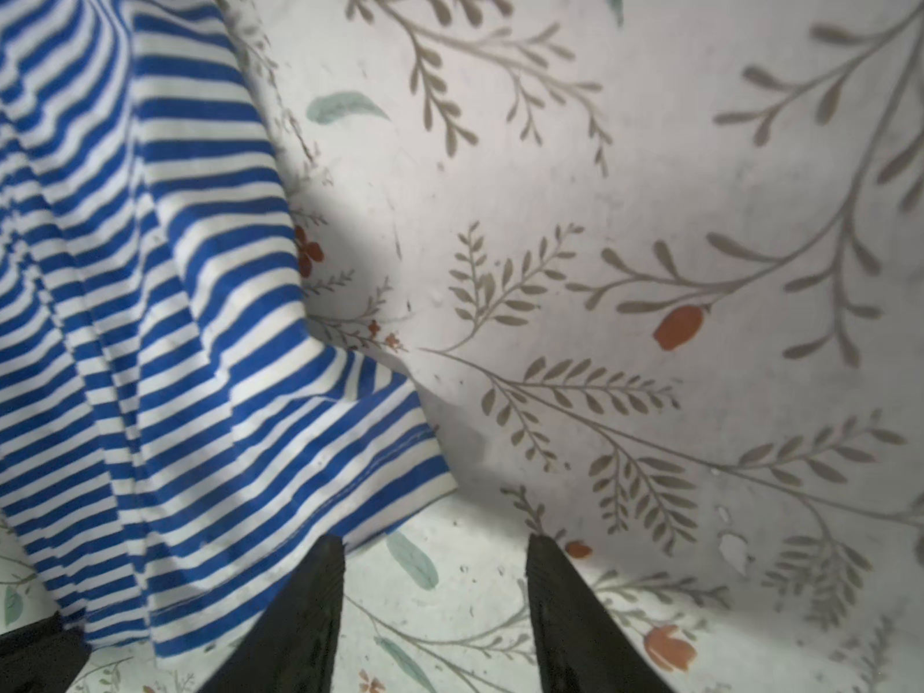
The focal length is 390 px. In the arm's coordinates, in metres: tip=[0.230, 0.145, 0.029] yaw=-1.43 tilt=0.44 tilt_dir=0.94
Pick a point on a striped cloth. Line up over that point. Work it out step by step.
Striped cloth: pixel (179, 439)
Where the gripper would land: (460, 510)
Gap right in the image: about -0.091 m
Gap up in the image: about 0.014 m
Image right, in the arm's axes = (cos(yaw), sin(yaw)) = (cos(-1.43), sin(-1.43)) = (0.140, -0.990)
Image up, in the arm's axes = (-sin(yaw), cos(yaw)) = (0.990, 0.140)
Move = gap right * image right + gap up * image up = -0.091 * (0.140, -0.990) + 0.014 * (0.990, 0.140) = (0.001, 0.092) m
Target = tip + move = (0.230, 0.145) + (0.001, 0.092) = (0.231, 0.237) m
Length of the move = sqrt(0.001^2 + 0.092^2) = 0.092 m
Already lined up (within 0.02 m)? 0.092 >= 0.02, so no
